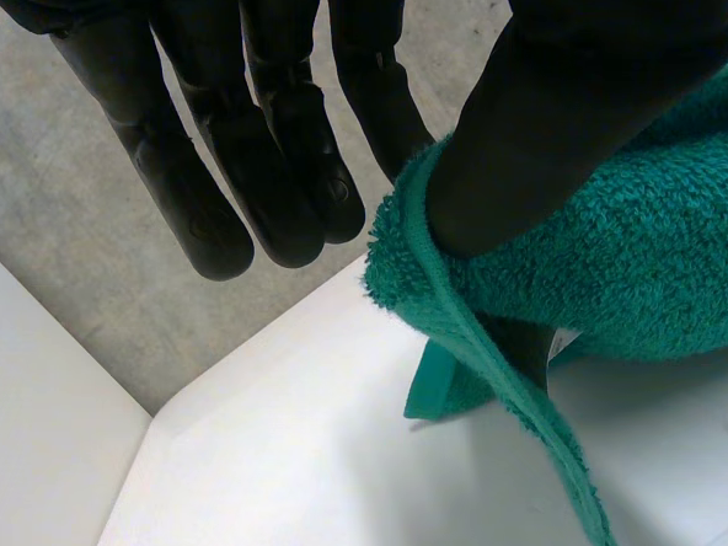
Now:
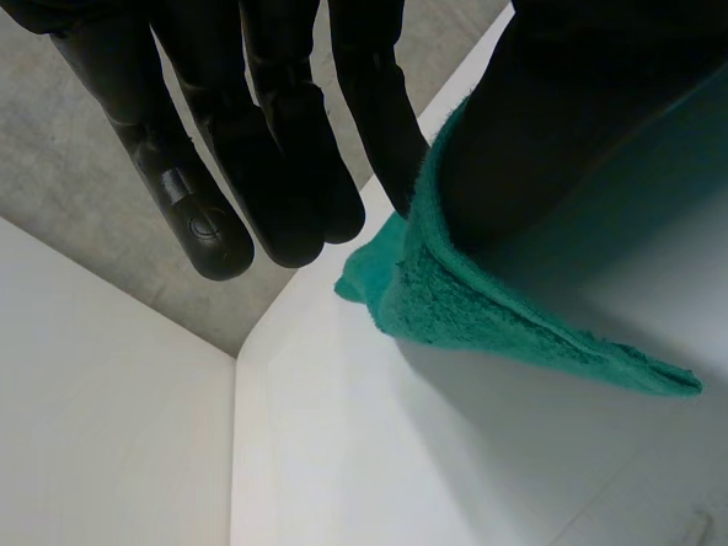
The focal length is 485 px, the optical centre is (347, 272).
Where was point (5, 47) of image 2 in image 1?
[18, 63]
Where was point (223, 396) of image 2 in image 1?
[120, 459]
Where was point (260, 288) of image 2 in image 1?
[198, 351]
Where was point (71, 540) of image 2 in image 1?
out of view
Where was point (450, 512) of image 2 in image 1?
out of view
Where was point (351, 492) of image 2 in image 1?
out of view
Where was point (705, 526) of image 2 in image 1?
out of view
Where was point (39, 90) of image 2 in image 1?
[38, 109]
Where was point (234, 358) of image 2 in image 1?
[150, 418]
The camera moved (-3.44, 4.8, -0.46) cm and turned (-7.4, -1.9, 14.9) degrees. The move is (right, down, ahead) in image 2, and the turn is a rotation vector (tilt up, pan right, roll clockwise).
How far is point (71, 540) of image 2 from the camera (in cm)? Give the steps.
Same point in image 1: out of view, so can't triangulate
Estimated depth ≈ 31.2 cm
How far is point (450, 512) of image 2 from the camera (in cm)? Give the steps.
Same point in image 1: out of view, so can't triangulate
Estimated depth ≈ 22.2 cm
